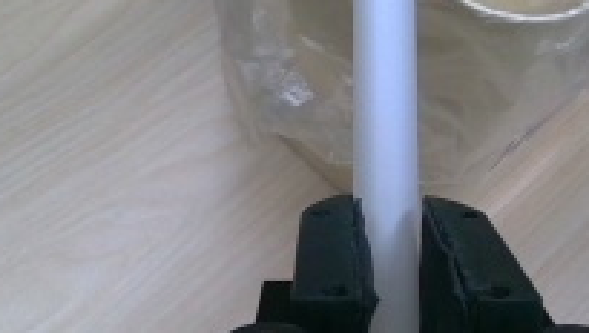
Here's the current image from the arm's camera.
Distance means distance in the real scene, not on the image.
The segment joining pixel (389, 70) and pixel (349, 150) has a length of 10 cm.
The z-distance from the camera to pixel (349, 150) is 22 cm.
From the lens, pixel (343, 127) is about 22 cm away.
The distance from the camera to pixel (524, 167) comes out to 30 cm.
